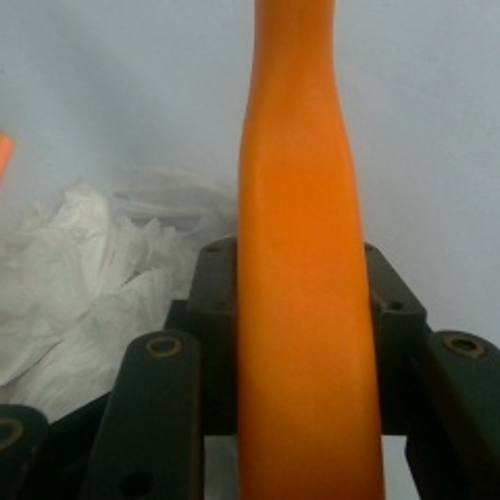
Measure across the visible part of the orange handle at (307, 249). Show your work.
True size ≈ 2.2 cm
Opposite edges: (238, 252), (361, 248)
Size in the image = √((361 - 238)² + (252 - 248)²) = 123 px
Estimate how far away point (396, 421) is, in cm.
7.9
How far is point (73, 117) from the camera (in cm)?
17.1
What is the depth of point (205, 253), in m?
0.105
